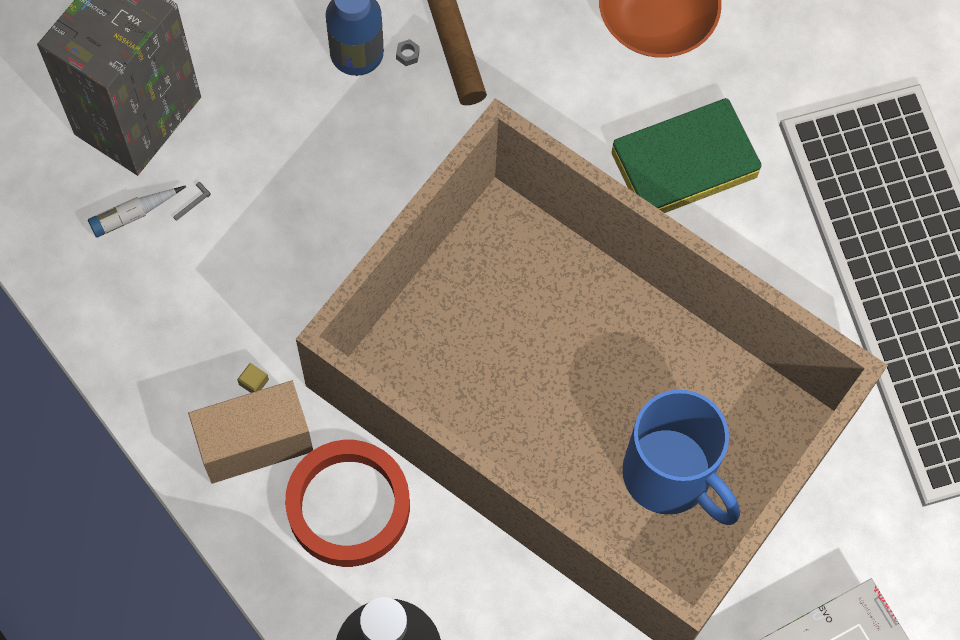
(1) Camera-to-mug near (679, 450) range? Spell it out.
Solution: One hundred sixty-two centimetres
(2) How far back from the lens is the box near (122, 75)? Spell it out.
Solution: One hundred fifty-six centimetres
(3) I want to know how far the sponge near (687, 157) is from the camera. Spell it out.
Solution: One hundred sixty-nine centimetres
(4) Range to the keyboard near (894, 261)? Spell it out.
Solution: One hundred sixty-seven centimetres
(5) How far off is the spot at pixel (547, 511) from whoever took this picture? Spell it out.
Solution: One hundred forty-nine centimetres
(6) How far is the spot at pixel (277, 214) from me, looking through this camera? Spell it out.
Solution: One hundred sixty-nine centimetres
